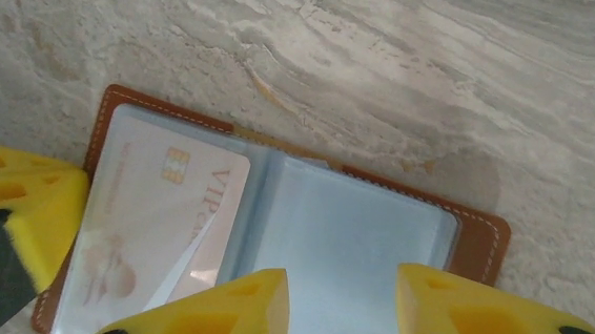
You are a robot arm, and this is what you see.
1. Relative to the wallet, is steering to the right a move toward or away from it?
Toward.
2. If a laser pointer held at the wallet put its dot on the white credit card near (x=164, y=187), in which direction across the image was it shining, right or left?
Left.
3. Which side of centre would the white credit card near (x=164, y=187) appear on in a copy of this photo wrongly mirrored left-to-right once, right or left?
Right.
